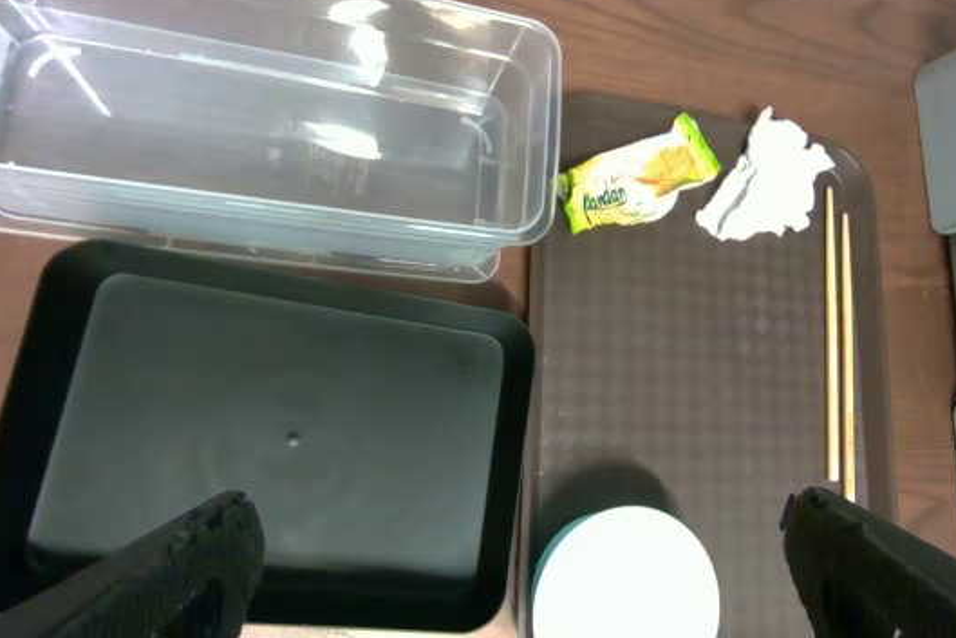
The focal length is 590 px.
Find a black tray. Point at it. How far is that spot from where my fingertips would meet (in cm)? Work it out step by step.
Where the fingertips would meet: at (513, 521), depth ≈ 9.5 cm
Black tray: at (320, 394), depth ≈ 36.2 cm
Forward = object depth − fingertip depth = 36.2 − 9.5 = 26.7 cm
Right of the fingertips ≈ -12.2 cm
Down from the fingertips ≈ 1.7 cm
Total distance = √(forward² + right² + down²) = √(26.7² + (-12.2)² + 1.7²) = 29.4 cm
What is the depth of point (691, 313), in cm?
44.1
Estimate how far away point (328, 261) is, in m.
0.374
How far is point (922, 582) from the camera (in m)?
0.063
